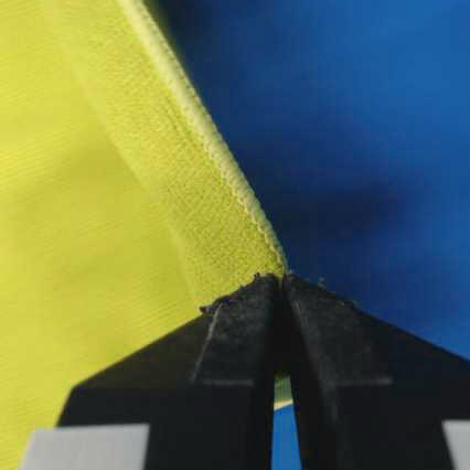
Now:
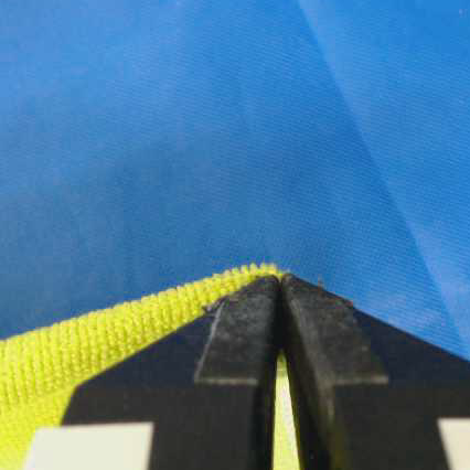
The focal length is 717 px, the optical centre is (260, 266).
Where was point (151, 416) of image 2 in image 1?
on the gripper
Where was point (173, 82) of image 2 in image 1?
out of view
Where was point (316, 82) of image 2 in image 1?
out of view
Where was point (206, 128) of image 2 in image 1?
out of view
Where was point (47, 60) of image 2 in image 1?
out of view
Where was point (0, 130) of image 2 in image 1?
out of view
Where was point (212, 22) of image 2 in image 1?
out of view
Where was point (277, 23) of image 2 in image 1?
out of view
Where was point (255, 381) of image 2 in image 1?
on the gripper
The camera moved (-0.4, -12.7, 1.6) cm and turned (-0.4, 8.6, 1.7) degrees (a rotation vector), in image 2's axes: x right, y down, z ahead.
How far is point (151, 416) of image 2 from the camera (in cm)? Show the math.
Match in image 1: it moves with the camera, so can't triangulate
Depth ~ 8.0 cm
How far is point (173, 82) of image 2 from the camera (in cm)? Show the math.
Match in image 1: out of view, so can't triangulate
Depth ~ 26.0 cm
